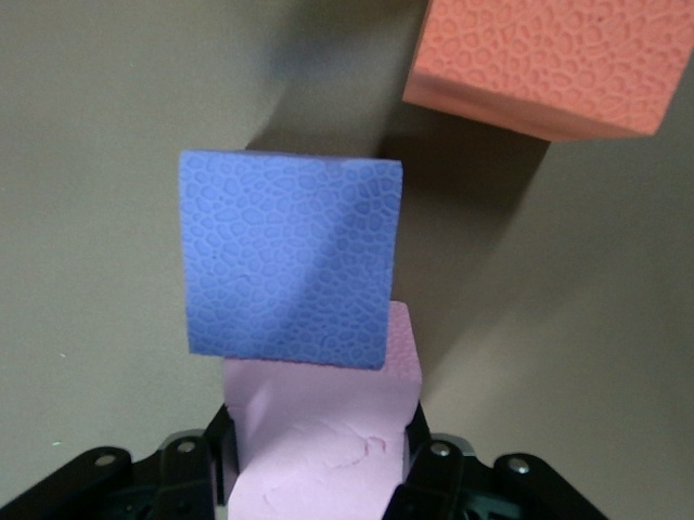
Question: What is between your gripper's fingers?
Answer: A pale pink block

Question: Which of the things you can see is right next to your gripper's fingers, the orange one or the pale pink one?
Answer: The pale pink one

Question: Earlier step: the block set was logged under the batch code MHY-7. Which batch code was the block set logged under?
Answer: The block set was logged under batch code MHY-7.

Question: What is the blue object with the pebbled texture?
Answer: A foam-like block

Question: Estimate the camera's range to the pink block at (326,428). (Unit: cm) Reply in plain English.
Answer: Close to 13.0 cm.

